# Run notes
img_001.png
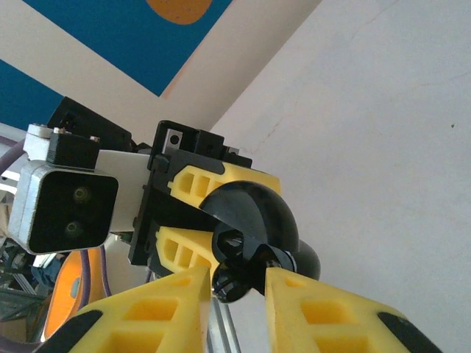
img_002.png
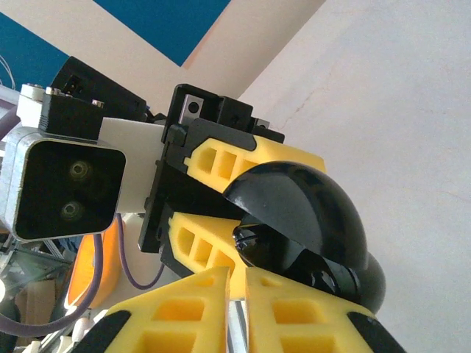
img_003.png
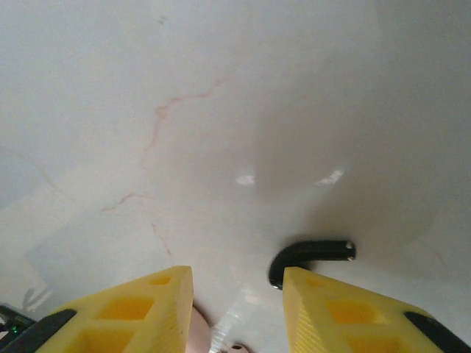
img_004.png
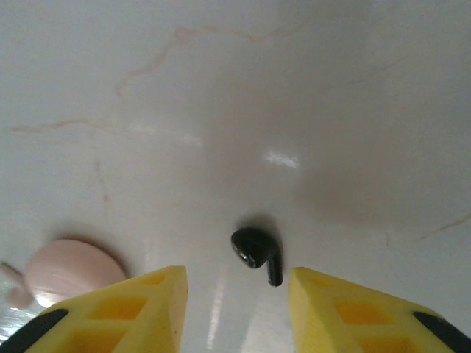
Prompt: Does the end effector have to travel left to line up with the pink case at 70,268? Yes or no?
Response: yes

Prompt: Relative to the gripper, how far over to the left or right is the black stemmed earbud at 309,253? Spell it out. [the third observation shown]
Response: one inch to the right

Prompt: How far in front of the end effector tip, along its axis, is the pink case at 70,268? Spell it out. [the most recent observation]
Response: one inch

